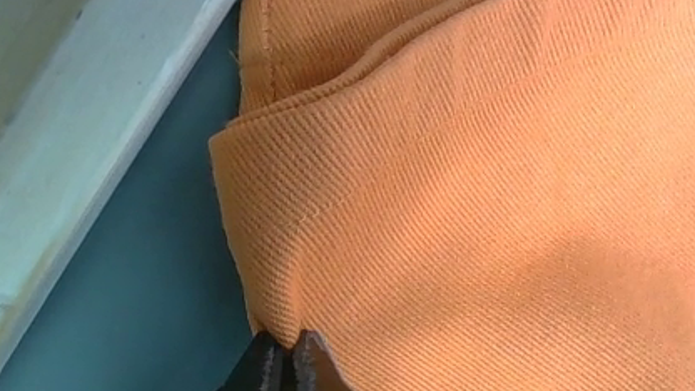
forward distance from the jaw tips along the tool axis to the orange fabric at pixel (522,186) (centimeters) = 4.0
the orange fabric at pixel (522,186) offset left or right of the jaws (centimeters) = right 5.9
